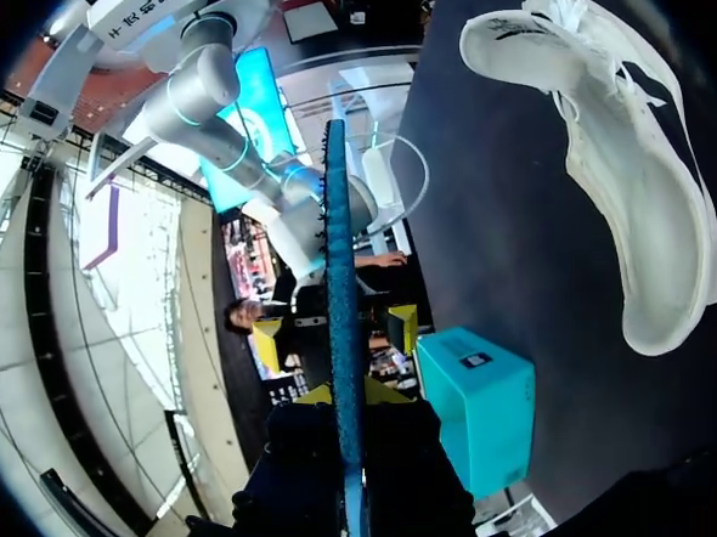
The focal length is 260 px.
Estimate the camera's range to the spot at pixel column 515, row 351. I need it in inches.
About 15.5in from the camera.
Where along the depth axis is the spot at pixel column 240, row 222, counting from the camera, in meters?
Maybe 6.071m.
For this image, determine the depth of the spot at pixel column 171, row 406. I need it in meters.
Maybe 3.721m.
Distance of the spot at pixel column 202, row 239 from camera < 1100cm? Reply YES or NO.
YES
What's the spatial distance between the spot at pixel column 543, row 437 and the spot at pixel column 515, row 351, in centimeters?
Just about 18.3cm.
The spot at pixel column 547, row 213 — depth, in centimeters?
25.4cm or so.
